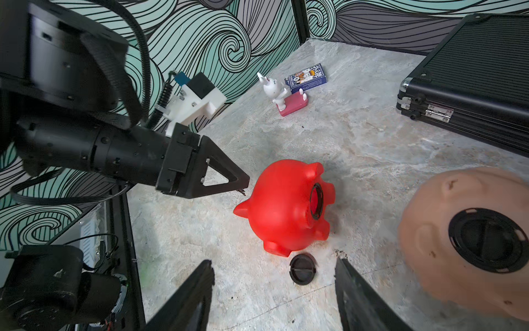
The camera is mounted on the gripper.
Tell the distance of the fingers tips to the black fitted plug at (486, 239). A rough figure will do. Write numbers in words.
Answer:
Eighteen centimetres
